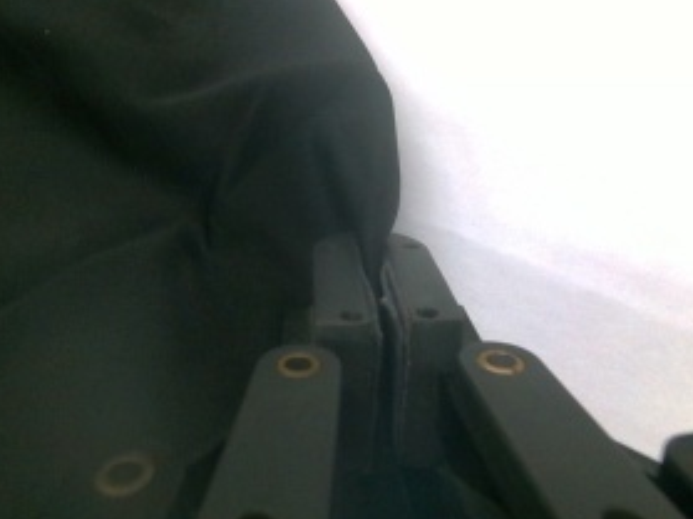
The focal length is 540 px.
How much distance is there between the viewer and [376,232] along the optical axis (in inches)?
4.63

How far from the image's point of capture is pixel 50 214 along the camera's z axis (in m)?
0.157

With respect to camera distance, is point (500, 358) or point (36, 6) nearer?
point (500, 358)

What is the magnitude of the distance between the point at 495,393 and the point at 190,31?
0.143 meters

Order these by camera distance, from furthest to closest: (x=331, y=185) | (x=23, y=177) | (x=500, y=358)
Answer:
(x=23, y=177), (x=331, y=185), (x=500, y=358)

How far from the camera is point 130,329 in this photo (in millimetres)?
137

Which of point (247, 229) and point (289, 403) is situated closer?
point (289, 403)

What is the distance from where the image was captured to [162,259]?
5.84 inches

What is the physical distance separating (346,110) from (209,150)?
0.040 m

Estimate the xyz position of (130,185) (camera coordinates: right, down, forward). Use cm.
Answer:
(-6.5, -2.3, 15.9)

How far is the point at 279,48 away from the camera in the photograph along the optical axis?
152 mm

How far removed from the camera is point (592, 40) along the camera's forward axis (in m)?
0.149

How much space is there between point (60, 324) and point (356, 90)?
99mm

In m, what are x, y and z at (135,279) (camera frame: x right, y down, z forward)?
(-0.058, 0.005, 0.145)

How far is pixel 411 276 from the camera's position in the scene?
91 millimetres

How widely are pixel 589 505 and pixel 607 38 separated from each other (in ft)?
0.451

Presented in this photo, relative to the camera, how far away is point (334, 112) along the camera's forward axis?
139 mm

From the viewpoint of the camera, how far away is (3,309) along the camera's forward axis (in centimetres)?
14.2

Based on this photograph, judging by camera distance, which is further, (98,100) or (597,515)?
(98,100)

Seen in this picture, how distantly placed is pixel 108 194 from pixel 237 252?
48 mm

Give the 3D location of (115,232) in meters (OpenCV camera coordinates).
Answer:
(-0.068, -0.008, 0.155)

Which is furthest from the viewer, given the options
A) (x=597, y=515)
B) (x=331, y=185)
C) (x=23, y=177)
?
(x=23, y=177)

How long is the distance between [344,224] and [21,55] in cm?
12.3
